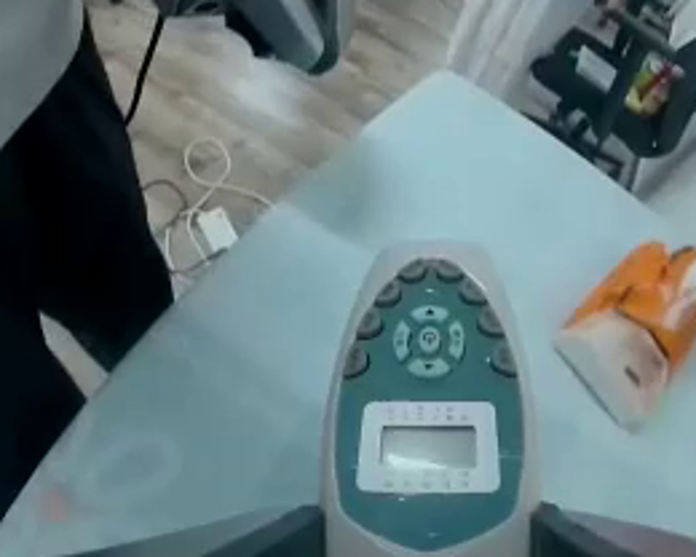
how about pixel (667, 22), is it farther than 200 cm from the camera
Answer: yes
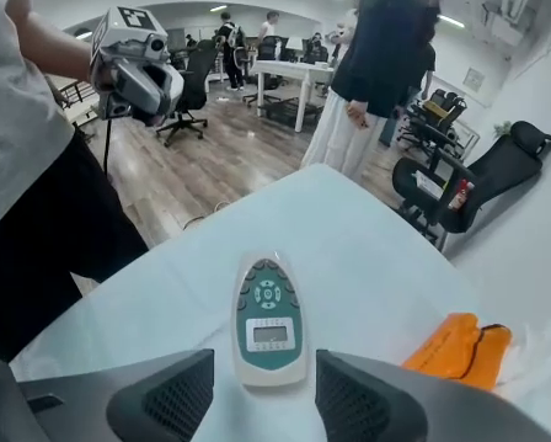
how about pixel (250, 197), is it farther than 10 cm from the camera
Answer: yes
